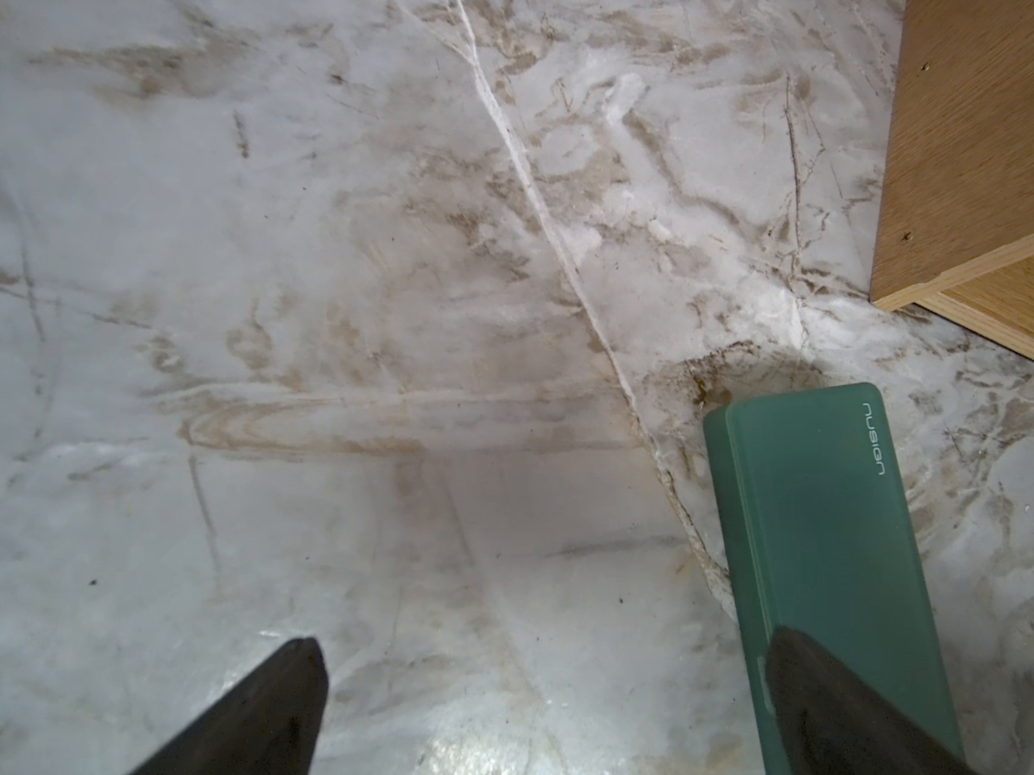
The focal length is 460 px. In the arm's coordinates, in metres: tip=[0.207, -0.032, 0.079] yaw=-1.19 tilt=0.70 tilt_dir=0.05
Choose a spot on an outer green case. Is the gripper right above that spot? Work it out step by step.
Outer green case: at (803, 459)
Spot straight below the gripper: (495, 586)
Offset right in the image ≈ 0.111 m
Offset up in the image ≈ 0.042 m
Image right, in the arm's axes = (cos(yaw), sin(yaw)) = (cos(-1.19), sin(-1.19)) = (0.372, -0.928)
Image up, in the arm's axes = (-sin(yaw), cos(yaw)) = (0.928, 0.372)
Move = offset right · image right + offset up · image up = 0.111 · (0.372, -0.928) + 0.042 · (0.928, 0.372) = (0.080, -0.087) m
Goal = tip + move = (0.207, -0.032) + (0.080, -0.087) = (0.287, -0.119) m
Length of the move = √(0.080² + (-0.087)²) = 0.118 m
Lined up (within 0.02 m)? 0.118 ≥ 0.02, so no
